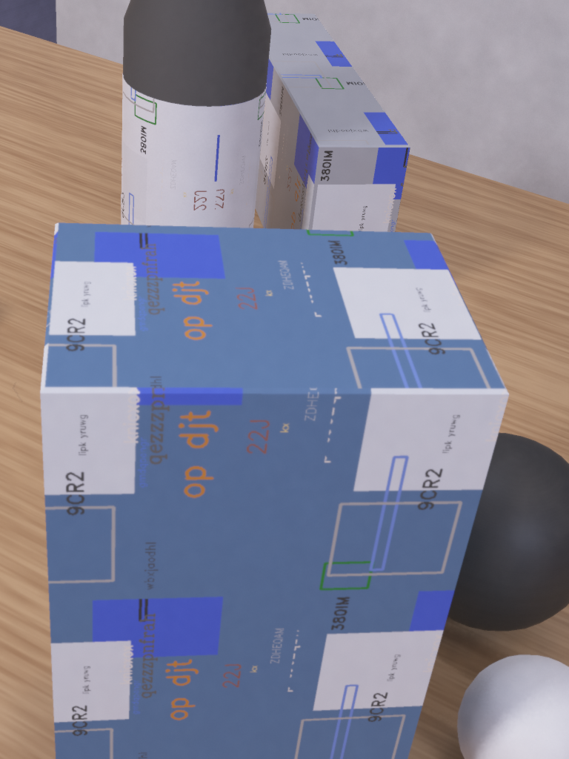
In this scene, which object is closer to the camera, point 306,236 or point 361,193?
point 306,236

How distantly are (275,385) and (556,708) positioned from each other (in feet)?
0.489

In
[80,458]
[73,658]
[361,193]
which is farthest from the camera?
[361,193]

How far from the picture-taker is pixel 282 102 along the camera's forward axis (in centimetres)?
53.6

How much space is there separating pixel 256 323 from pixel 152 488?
40 millimetres

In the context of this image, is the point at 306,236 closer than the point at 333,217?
Yes

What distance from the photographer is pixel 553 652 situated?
1.211 ft

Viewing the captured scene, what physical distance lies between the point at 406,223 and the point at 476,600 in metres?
0.317

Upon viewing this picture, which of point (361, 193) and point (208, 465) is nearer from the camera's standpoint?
point (208, 465)

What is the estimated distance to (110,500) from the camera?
0.717ft

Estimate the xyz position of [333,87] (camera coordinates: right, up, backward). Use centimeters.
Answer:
(2.4, 14.4, -53.3)

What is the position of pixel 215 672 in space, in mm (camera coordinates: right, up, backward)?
(-16, -69, -255)

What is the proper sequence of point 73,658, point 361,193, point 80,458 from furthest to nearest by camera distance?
1. point 361,193
2. point 73,658
3. point 80,458

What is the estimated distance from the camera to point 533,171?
102.6 cm

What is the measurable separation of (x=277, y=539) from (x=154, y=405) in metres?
0.045

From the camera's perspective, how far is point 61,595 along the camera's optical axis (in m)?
0.233

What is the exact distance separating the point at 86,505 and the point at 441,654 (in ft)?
0.607

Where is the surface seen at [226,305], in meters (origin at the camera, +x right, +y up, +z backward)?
(-0.012, 0.016, -0.230)

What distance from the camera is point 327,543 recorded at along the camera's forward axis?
0.234m

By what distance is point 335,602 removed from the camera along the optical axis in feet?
0.807

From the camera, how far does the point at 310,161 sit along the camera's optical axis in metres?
0.490

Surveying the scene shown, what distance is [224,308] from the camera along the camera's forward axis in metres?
0.229

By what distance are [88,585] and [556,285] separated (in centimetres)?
40.1
